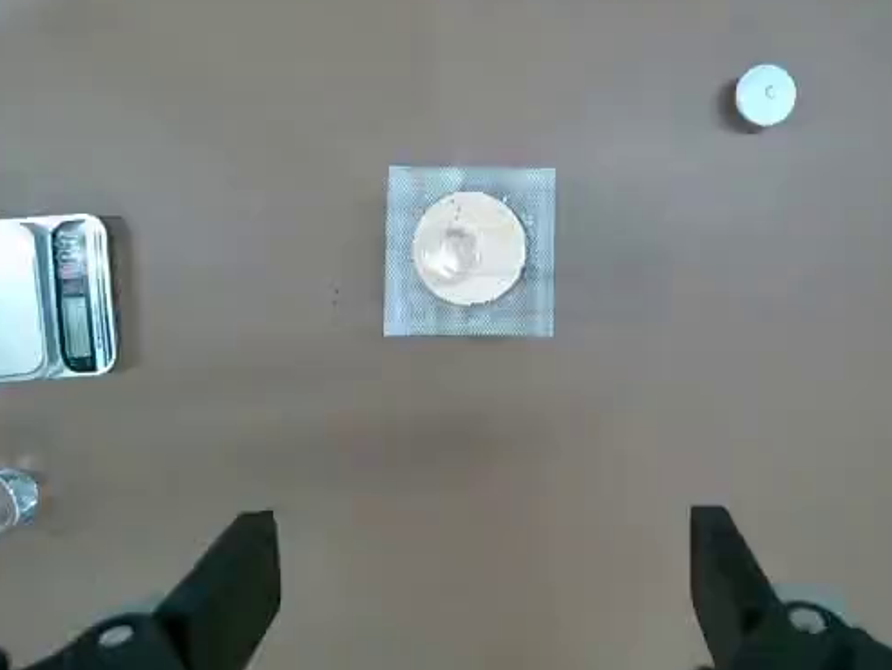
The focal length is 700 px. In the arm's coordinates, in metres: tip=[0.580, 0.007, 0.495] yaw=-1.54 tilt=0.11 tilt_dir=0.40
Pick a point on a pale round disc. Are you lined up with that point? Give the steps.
Pale round disc: at (467, 250)
Spot straight below the gripper: (538, 333)
Gap right in the picture ≈ -0.051 m
Gap up in the picture ≈ 0.061 m
Picture right, in the arm's axes = (cos(yaw), sin(yaw)) = (cos(-1.54), sin(-1.54)) = (0.031, -1.000)
Picture up, in the arm's axes = (-sin(yaw), cos(yaw)) = (1.000, 0.031)
Move = gap right * picture right + gap up * picture up = -0.051 * (0.031, -1.000) + 0.061 * (1.000, 0.031) = (0.059, 0.053) m
Goal = tip + move = (0.580, 0.007) + (0.059, 0.053) = (0.639, 0.060) m
Distance to move = sqrt(0.059^2 + 0.053^2) = 0.079 m
Lined up (within 0.02 m)? 0.079 >= 0.02, so no
